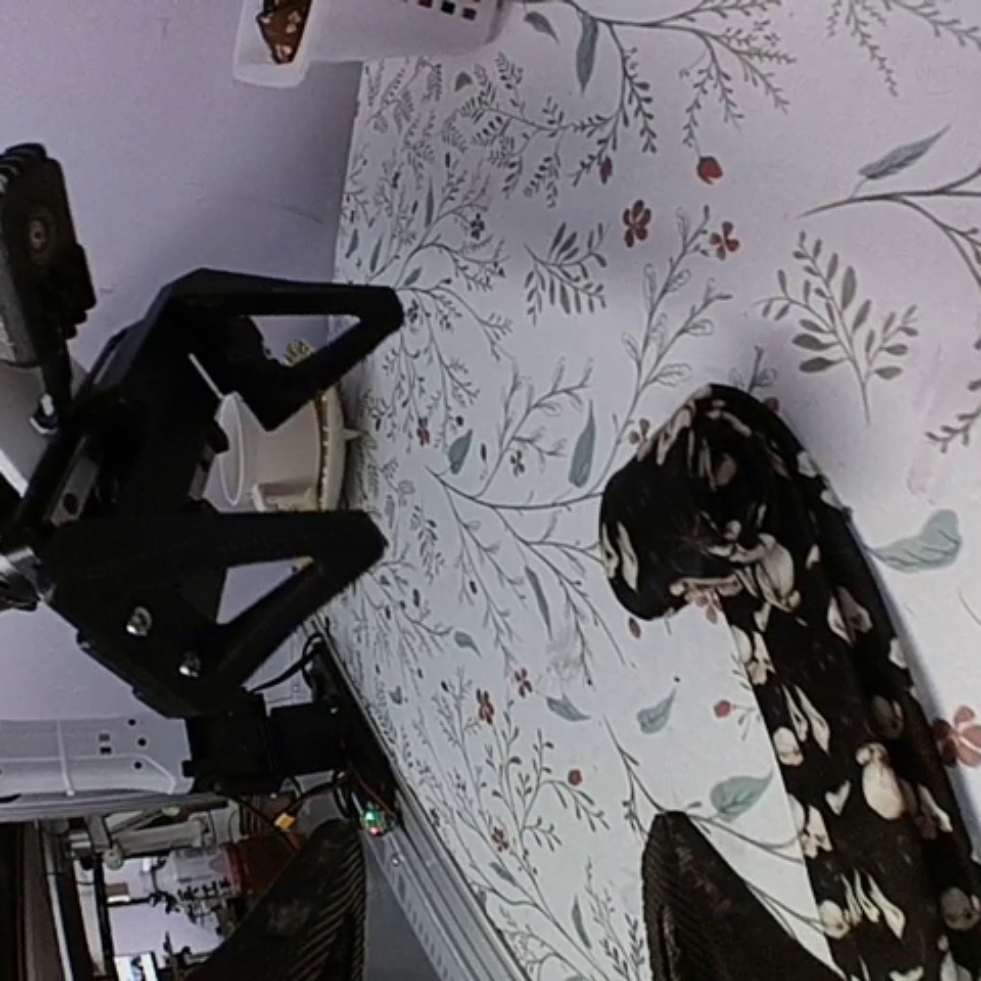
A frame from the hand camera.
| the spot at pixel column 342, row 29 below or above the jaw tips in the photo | above |
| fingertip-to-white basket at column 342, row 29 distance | 12.5 inches |
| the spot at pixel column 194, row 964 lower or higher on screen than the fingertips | lower |
